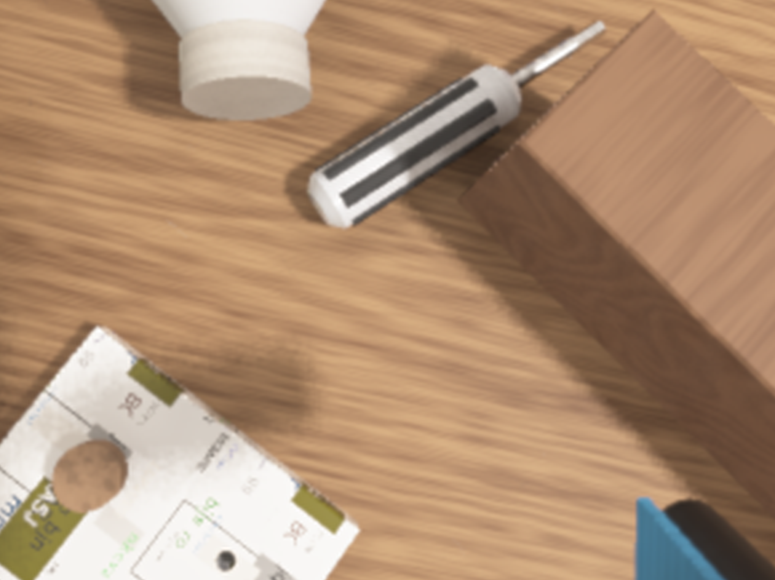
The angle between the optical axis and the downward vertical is 8 degrees.
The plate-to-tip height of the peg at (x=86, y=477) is 7 mm.
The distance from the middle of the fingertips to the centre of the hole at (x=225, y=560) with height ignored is 26 mm.
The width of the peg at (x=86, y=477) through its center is 15 mm.
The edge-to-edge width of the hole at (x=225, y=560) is 5 mm.
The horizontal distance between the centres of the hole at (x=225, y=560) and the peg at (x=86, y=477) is 38 mm.
